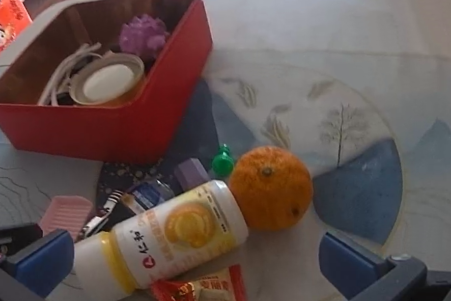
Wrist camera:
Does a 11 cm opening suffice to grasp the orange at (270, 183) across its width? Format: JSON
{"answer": true}

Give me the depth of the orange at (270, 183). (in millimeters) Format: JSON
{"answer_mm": 215}

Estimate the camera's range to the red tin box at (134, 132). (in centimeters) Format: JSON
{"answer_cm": 28.4}

